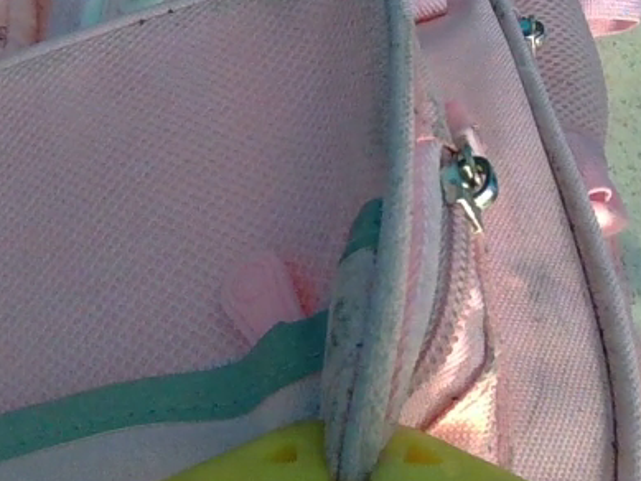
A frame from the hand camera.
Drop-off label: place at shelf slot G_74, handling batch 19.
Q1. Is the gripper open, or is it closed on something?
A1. The gripper is closed, pinching the piped edge of the pink fabric.

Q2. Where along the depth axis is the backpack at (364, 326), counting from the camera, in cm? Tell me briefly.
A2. From where the picture was taken, the backpack at (364, 326) is about 8.3 cm away.

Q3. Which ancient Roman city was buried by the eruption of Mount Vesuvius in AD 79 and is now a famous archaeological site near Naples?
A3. Pompeii was buried by the eruption of Mount Vesuvius in AD 79.

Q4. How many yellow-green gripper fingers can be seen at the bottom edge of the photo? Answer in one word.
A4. Two

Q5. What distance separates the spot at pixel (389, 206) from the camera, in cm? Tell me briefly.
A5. The z-distance from the camera to the spot at pixel (389, 206) is 9.0 cm.

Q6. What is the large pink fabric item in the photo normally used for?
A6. It is normally used for carrying belongings, usually on the back.

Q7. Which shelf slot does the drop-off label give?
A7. The label gives shelf slot G_74.

